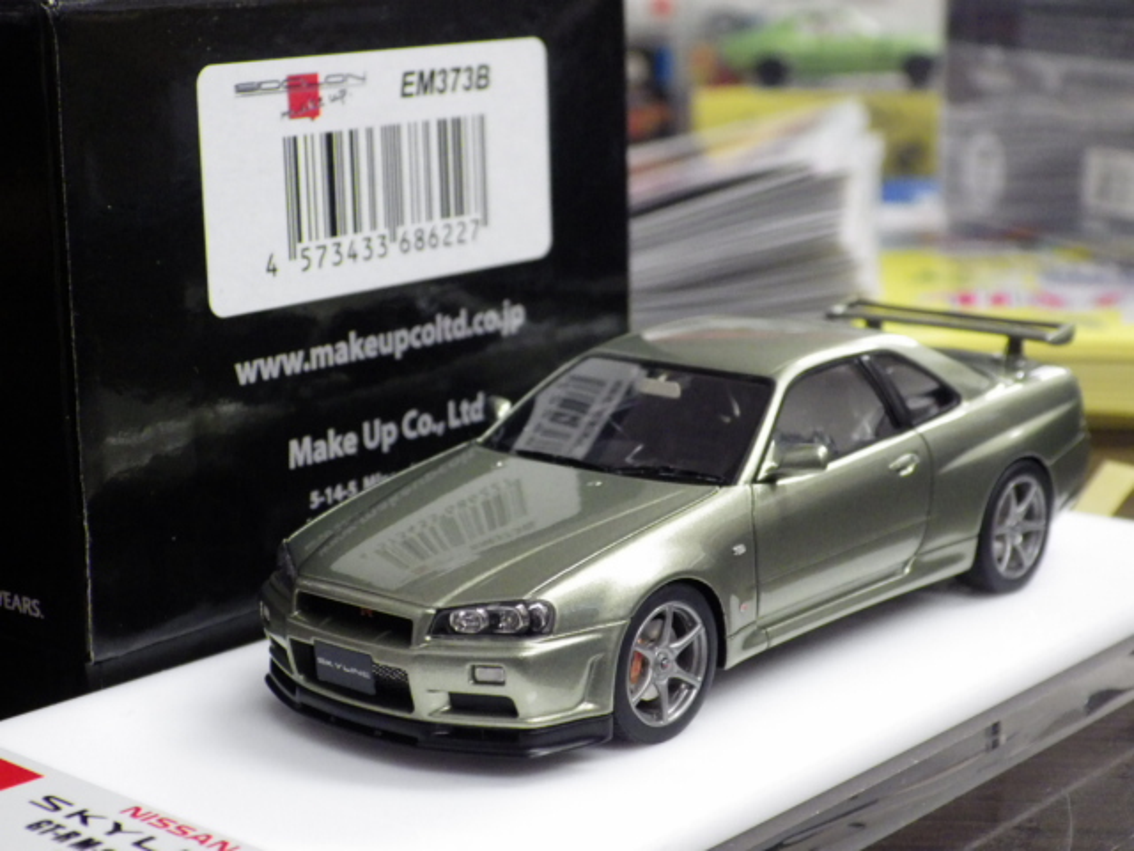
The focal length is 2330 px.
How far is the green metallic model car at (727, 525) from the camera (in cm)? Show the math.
Edges: (264, 681), (1071, 332)
True span ≈ 9.1 cm
Span in pixels = sqrt((1071 - 264)^2 + (681 - 332)^2) = 879 px
Distance = focal length * true span / span in pixels = 2330 * 9.1 / 879 = 24.1 cm
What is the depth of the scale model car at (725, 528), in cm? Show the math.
Edges: (266, 683), (1071, 337)
True span ≈ 9.1 cm
Span in pixels = sqrt((1071 - 266)^2 + (683 - 337)^2) = 876 px
Distance = focal length * true span / span in pixels = 2330 * 9.1 / 876 = 24.2 cm
